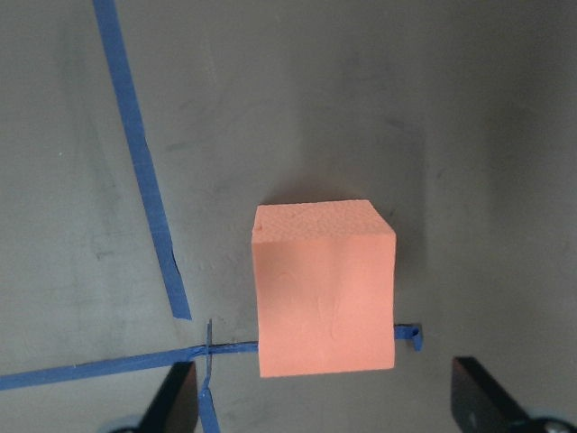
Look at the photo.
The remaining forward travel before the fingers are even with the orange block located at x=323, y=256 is 1.3 centimeters.
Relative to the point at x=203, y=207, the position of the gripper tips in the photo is lower.
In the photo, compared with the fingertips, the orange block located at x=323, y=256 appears higher.
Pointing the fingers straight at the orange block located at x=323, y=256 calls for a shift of 0.1 centimeters right and 4.1 centimeters up.
